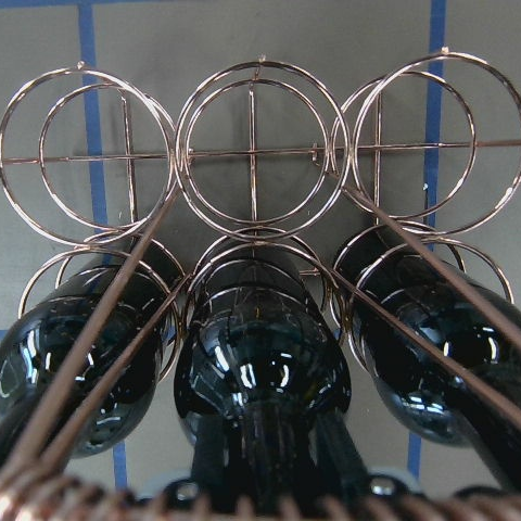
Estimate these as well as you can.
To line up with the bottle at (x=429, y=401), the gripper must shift right.
